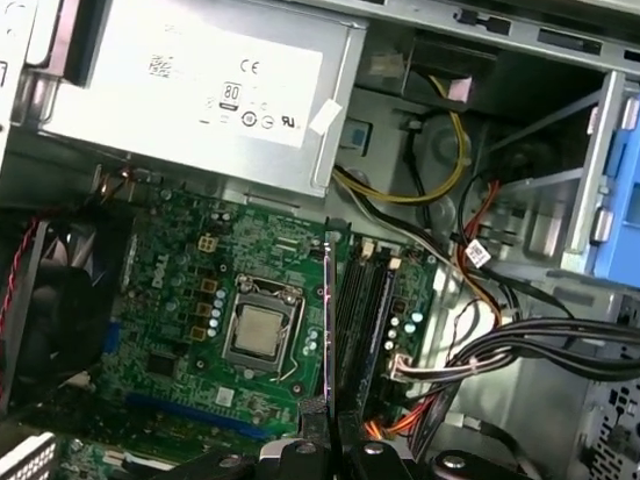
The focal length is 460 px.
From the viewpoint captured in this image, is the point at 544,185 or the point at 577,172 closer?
the point at 577,172

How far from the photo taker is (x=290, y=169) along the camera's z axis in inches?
7.97

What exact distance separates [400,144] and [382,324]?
0.136 m

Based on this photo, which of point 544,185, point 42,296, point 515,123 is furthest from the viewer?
point 515,123

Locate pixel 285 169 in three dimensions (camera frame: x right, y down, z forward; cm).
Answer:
(-1.5, -3.1, 20.2)

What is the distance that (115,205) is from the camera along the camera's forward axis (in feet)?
0.981

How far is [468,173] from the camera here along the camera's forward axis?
350 millimetres

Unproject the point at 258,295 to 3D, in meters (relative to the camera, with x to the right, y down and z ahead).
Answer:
(-0.046, 0.041, 0.340)

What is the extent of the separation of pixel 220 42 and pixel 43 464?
1.037 ft

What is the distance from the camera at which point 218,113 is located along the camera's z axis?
20.2 cm

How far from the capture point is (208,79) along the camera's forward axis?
20.2 centimetres

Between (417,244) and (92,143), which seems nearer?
(92,143)

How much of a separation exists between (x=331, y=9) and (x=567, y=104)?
0.146 m

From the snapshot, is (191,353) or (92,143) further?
(191,353)

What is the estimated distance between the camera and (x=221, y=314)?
0.342 m

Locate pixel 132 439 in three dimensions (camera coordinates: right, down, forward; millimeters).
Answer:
(-118, 126, 286)

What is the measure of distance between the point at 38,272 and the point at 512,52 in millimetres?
232

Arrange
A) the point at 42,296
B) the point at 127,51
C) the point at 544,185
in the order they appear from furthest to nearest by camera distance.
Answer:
the point at 544,185 > the point at 42,296 > the point at 127,51

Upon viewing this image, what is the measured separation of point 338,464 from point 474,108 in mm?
278

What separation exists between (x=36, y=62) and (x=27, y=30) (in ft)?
0.044

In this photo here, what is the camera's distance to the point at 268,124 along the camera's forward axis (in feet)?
0.662

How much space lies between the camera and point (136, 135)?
0.665 ft

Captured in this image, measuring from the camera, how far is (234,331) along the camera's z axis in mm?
338
